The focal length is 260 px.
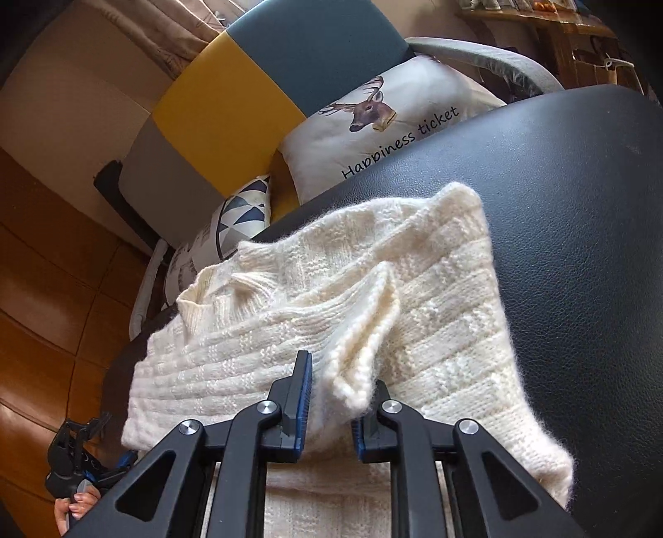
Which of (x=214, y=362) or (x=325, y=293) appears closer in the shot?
(x=325, y=293)

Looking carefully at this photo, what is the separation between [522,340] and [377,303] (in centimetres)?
8.1

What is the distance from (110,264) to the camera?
109.8 cm

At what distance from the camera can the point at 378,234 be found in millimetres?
161

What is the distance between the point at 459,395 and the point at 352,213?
0.141 meters

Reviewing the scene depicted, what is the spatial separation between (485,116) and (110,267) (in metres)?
1.686

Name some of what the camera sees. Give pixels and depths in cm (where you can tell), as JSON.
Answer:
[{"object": "wooden floor", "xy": [45, 289]}, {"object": "triangle-pattern cushion", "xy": [235, 224], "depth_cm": 61.2}, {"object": "cream knitted sweater", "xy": [414, 298], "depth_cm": 12.6}, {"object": "deer cushion", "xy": [381, 137], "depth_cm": 43.3}]

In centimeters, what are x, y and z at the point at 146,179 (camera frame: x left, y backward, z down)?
(67.3, -71.9, -41.5)

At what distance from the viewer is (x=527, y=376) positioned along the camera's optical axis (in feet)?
0.298

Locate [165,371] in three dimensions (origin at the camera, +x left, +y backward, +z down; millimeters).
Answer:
(186, -244, 96)

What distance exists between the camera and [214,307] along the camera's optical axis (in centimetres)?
25.1

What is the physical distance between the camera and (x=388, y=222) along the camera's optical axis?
15.8 cm

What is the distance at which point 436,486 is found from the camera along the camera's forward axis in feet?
0.146

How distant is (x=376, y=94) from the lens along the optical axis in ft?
1.405

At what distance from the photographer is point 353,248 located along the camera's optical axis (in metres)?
0.174

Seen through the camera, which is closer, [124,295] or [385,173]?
[385,173]

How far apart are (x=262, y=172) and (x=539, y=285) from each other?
79.7 cm

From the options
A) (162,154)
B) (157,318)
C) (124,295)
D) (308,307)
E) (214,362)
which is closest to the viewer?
(308,307)
